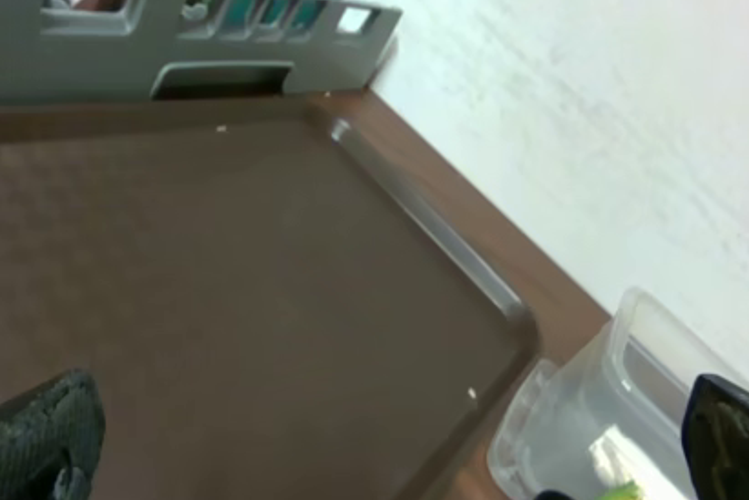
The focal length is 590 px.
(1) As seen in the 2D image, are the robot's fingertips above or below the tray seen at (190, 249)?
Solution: The robot's fingertips appear below the tray seen at (190, 249) in the 2D image.
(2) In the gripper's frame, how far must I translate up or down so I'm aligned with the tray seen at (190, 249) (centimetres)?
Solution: The TCP, moving up or down in the gripper frame to center on the tray seen at (190, 249), needs to go 9.0 centimetres down.
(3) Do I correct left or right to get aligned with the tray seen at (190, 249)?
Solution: To bring the tool in line with the tray seen at (190, 249), nudge it left.
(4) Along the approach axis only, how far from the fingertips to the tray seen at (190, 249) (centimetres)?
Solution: The remaining forward travel before the fingers are even with the tray seen at (190, 249) is 22.5 centimetres.
